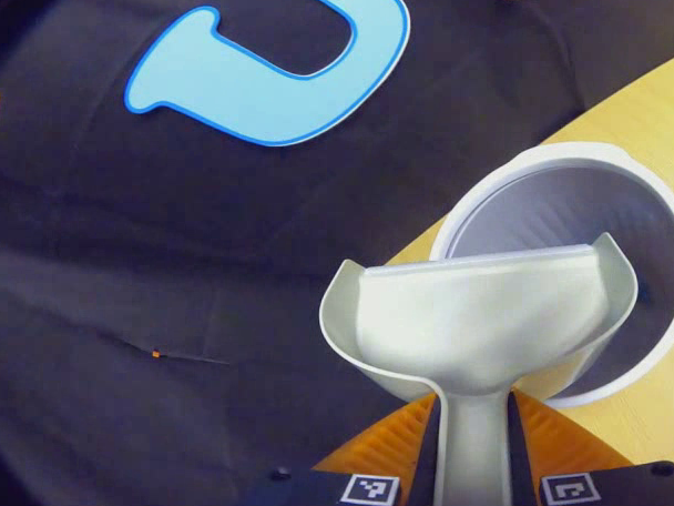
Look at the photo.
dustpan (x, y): [480, 315]
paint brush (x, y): paint brush not found
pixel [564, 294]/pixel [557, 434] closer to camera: pixel [557, 434]
